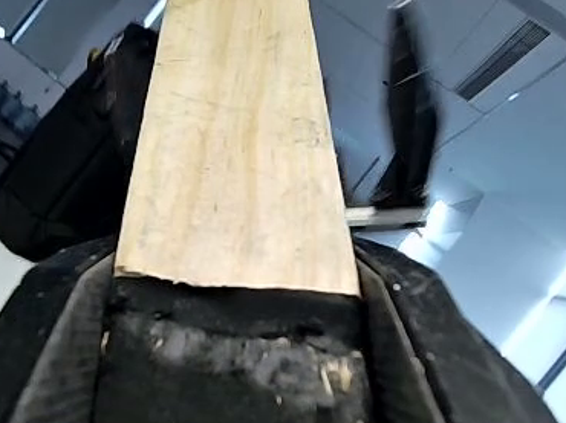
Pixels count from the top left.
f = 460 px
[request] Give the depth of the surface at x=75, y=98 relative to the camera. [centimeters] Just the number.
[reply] 77.1
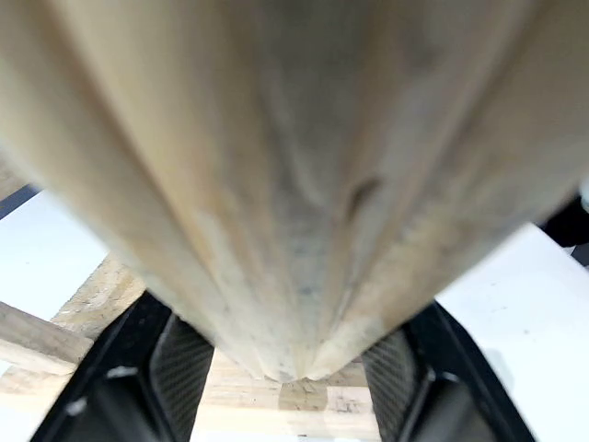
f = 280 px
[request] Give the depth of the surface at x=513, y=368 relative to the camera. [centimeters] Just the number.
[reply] 14.9
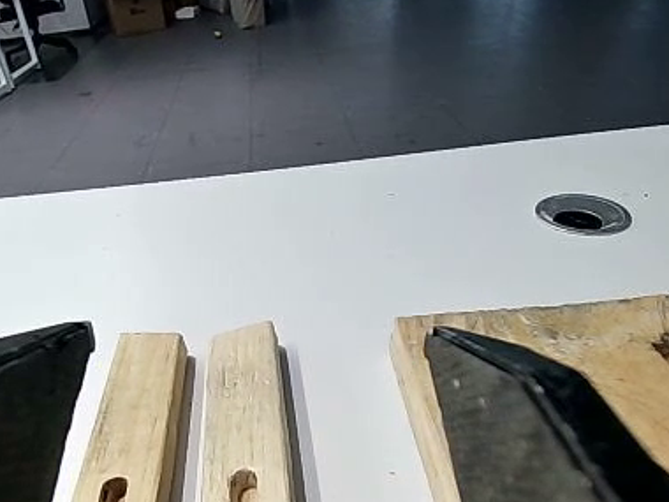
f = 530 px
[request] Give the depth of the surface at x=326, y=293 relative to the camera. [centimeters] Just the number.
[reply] 33.3
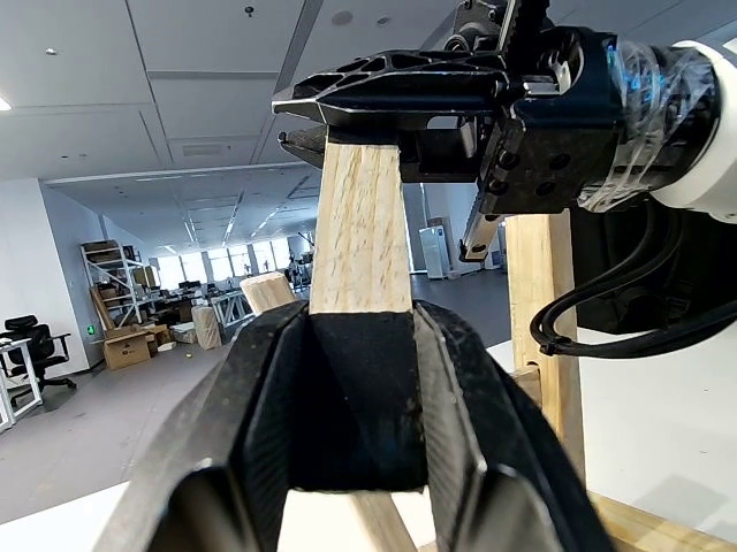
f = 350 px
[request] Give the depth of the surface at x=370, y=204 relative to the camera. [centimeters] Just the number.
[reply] 10.6
